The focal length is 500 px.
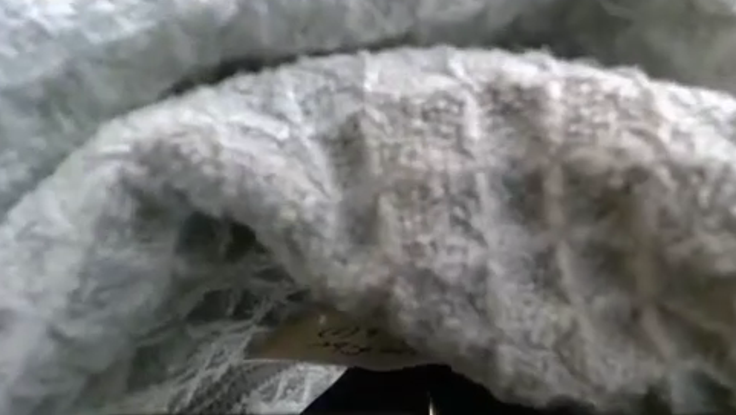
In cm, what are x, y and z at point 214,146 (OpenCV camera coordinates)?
(-2.0, -0.8, 6.5)

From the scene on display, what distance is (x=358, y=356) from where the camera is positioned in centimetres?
7.4

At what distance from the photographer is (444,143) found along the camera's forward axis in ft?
0.216

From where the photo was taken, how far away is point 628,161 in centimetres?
6.1

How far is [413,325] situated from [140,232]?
0.038 metres

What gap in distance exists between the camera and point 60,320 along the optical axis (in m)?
0.063

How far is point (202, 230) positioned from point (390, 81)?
0.108ft

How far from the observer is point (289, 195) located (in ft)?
0.209

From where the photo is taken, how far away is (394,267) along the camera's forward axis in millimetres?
62

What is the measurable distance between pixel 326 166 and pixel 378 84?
0.045ft

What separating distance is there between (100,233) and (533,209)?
5.6 cm

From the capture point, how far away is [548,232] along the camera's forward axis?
0.203 feet

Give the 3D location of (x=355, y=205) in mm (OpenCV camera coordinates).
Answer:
(-2, 0, 65)

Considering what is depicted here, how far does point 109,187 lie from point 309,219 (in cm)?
2.7

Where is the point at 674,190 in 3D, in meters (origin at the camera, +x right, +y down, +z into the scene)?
(0.037, -0.002, 0.059)

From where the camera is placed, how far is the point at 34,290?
0.063 m

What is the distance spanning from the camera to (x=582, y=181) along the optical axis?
0.062 meters
